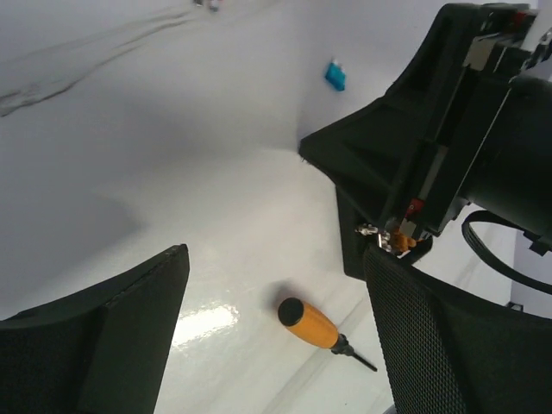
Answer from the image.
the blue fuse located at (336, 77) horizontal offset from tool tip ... 49 millimetres to the right
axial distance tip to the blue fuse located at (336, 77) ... 143 millimetres
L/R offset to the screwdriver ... 21 millimetres to the right
